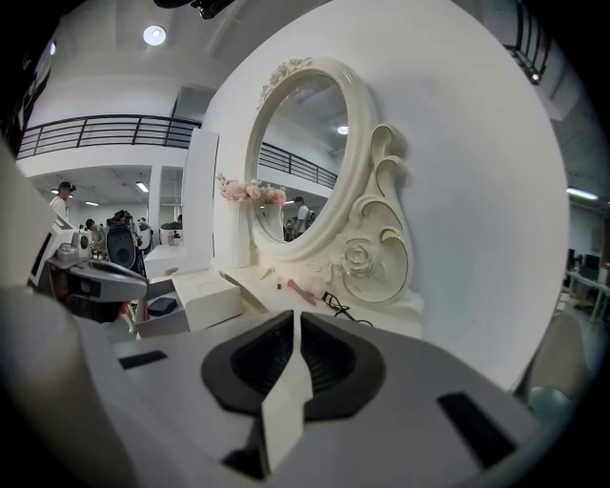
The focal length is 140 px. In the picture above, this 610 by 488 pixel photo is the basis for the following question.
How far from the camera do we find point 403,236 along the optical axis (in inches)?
7.39

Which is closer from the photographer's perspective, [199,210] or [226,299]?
[226,299]

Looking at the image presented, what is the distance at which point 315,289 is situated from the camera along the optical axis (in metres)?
0.297

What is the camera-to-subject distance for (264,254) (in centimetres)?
48.7

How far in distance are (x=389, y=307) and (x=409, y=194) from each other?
0.600 feet

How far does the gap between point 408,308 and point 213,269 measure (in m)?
0.575

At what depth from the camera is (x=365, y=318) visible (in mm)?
203

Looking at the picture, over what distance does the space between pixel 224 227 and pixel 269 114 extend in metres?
0.699

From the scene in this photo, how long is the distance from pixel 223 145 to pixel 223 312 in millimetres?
1183

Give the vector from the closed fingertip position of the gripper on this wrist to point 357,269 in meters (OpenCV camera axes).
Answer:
(0.105, -0.011, 0.122)

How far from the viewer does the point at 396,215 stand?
0.193 m

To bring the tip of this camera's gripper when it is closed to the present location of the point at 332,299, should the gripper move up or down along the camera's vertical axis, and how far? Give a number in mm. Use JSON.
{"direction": "down", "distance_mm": 53}

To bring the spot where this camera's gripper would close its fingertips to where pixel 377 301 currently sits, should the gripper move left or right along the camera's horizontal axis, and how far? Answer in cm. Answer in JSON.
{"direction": "right", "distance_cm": 14.0}

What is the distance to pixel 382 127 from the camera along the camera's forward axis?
0.578ft

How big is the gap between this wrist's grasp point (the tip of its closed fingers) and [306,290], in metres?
0.208

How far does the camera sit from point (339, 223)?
0.868ft

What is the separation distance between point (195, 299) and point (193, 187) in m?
1.148

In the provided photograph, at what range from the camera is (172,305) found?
298mm

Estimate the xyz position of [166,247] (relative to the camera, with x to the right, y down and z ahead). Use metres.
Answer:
(-1.569, 0.037, 1.341)

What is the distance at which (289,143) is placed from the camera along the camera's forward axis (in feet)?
1.428

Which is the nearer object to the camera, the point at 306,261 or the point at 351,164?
the point at 351,164

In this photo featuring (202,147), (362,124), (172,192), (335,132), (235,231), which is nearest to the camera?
(362,124)

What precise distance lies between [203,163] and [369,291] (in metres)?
1.455

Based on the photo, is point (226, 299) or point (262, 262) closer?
point (226, 299)

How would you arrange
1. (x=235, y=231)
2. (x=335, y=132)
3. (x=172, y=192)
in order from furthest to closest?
(x=172, y=192)
(x=235, y=231)
(x=335, y=132)

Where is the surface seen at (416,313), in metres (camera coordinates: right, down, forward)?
(0.182, 0.108, 0.176)

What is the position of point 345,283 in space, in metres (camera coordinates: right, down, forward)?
(0.089, 0.076, 0.264)
